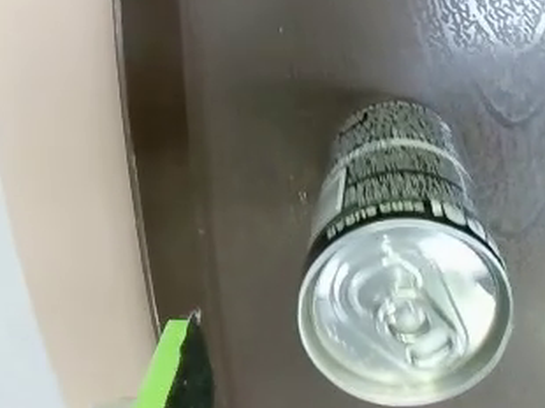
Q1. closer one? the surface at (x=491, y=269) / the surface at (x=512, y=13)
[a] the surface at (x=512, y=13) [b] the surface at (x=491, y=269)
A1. [b] the surface at (x=491, y=269)

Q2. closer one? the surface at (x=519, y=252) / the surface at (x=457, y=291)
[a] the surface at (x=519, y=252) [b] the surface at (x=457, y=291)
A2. [b] the surface at (x=457, y=291)

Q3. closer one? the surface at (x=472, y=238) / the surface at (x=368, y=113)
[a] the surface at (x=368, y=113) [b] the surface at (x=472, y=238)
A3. [b] the surface at (x=472, y=238)

